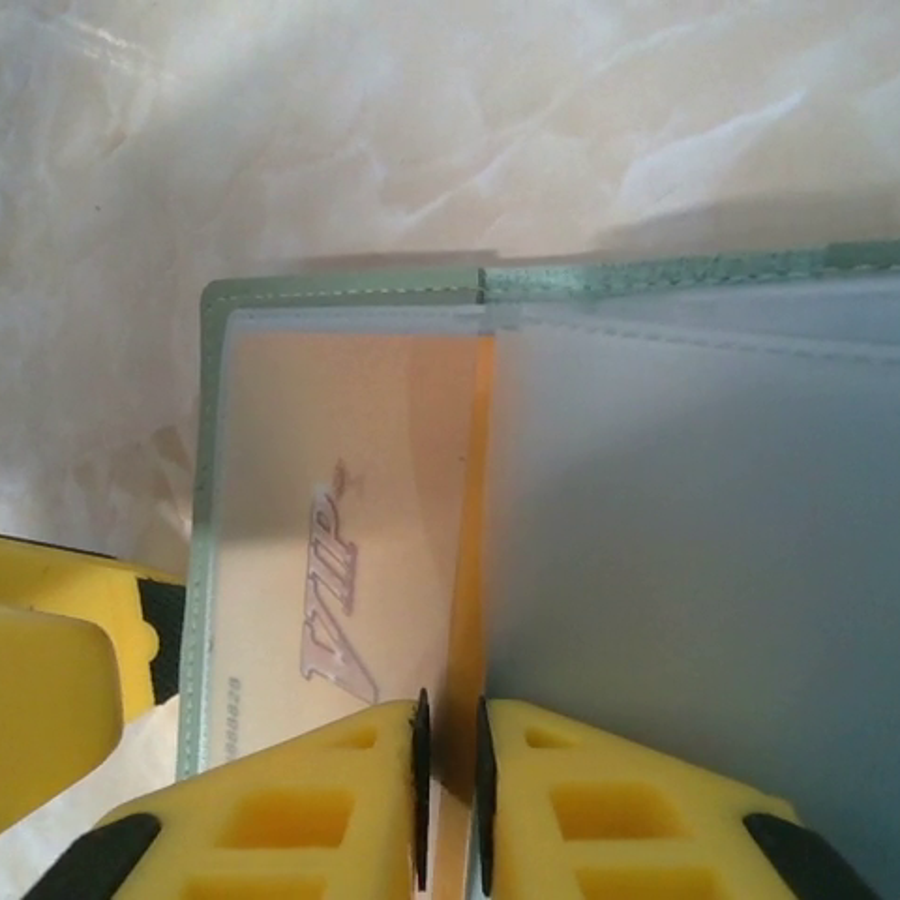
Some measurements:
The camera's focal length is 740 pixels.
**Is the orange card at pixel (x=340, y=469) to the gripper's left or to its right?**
Left.

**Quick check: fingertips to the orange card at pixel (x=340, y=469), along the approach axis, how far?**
31mm.

